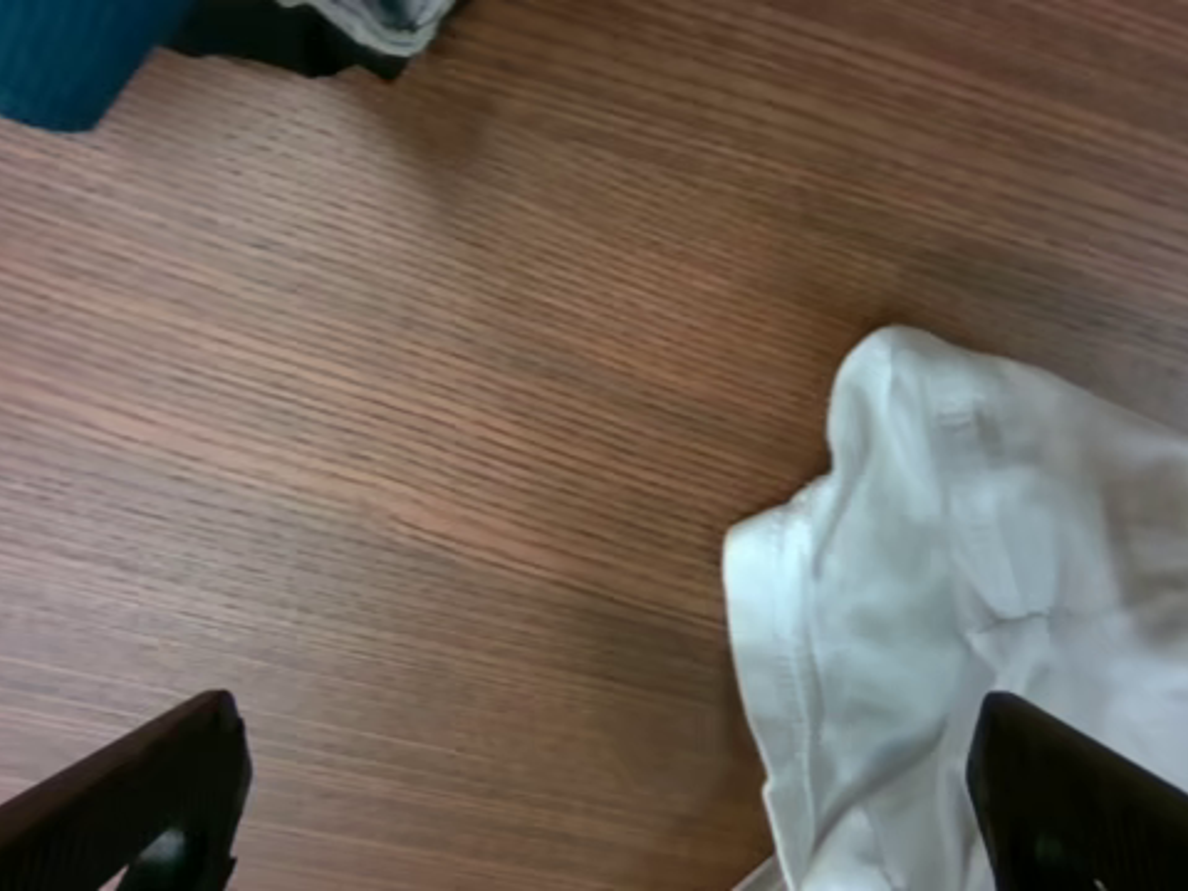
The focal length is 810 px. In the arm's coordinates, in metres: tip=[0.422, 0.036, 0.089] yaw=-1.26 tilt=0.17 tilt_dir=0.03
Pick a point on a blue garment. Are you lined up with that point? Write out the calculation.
Blue garment: at (38, 58)
Going straight down, the gripper lands at: (592, 467)
Gap right in the image ≈ -0.057 m
Gap up in the image ≈ 0.074 m
Image right, in the arm's axes = (cos(yaw), sin(yaw)) = (cos(-1.26), sin(-1.26)) = (0.306, -0.952)
Image up, in the arm's axes = (-sin(yaw), cos(yaw)) = (0.952, 0.306)
Move = gap right * image right + gap up * image up = -0.057 * (0.306, -0.952) + 0.074 * (0.952, 0.306) = (0.053, 0.077) m
Target = tip + move = (0.422, 0.036) + (0.053, 0.077) = (0.475, 0.113) m
Distance to move = sqrt(0.053^2 + 0.077^2) = 0.093 m
Lined up (within 0.02 m)? 0.093 >= 0.02, so no
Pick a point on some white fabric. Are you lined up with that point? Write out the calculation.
White fabric: at (1028, 548)
Going straight down, the gripper lands at: (592, 467)
Gap right in the image ≈ 0.089 m
Gap up in the image ≈ -0.008 m
Image right, in the arm's axes = (cos(yaw), sin(yaw)) = (cos(-1.26), sin(-1.26)) = (0.306, -0.952)
Image up, in the arm's axes = (-sin(yaw), cos(yaw)) = (0.952, 0.306)
Move = gap right * image right + gap up * image up = 0.089 * (0.306, -0.952) + (-0.008) * (0.952, 0.306) = (0.020, -0.087) m
Target = tip + move = (0.422, 0.036) + (0.020, -0.087) = (0.442, -0.051) m
Distance to move = sqrt(0.020^2 + (-0.087)^2) = 0.089 m
Lined up (within 0.02 m)? 0.089 >= 0.02, so no
